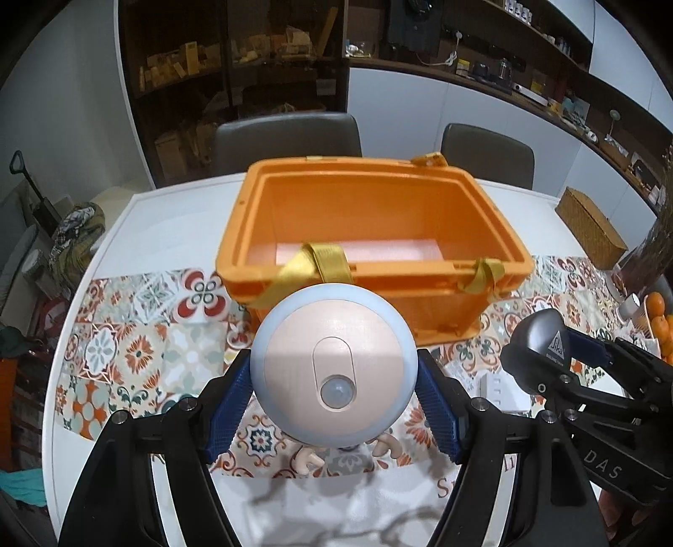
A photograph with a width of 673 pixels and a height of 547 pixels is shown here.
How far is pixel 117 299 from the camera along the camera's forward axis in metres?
0.325

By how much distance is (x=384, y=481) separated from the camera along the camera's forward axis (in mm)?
209

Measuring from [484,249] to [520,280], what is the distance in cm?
7.2

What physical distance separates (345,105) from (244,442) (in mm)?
966

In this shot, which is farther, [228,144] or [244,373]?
[228,144]

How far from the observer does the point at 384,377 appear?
9.3 cm

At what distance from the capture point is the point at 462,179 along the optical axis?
0.304 metres

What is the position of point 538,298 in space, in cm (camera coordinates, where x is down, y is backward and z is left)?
(2.1, -35.8, -36.8)

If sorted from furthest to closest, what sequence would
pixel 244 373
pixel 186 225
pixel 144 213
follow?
pixel 144 213 > pixel 186 225 > pixel 244 373

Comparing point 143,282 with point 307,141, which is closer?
point 143,282

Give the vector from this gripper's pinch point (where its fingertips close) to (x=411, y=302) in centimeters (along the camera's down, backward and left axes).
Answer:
(-2.0, -10.4, -7.3)

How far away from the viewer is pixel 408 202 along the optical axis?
1.110ft

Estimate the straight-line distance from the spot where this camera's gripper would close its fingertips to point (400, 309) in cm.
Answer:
13.6

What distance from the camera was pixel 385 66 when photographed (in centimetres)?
63.5

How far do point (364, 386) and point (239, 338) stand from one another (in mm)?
250

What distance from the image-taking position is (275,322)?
0.102 meters

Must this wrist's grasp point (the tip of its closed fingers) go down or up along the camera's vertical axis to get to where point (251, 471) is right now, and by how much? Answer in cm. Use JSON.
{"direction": "down", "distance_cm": 15.7}

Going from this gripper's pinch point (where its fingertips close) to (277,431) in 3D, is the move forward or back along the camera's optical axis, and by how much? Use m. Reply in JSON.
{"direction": "forward", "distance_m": 0.109}

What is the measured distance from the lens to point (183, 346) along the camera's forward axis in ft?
0.952

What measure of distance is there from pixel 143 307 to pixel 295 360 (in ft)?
1.183

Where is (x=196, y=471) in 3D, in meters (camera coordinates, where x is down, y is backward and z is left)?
(0.049, -0.048, 0.036)

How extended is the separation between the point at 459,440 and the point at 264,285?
0.157m

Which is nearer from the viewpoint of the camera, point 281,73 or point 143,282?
point 143,282

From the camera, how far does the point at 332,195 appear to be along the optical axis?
32.3 centimetres

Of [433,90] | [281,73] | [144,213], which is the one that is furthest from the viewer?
[281,73]

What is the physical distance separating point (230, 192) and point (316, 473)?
529 millimetres

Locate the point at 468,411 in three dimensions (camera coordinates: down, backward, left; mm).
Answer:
(42, -71, -45)
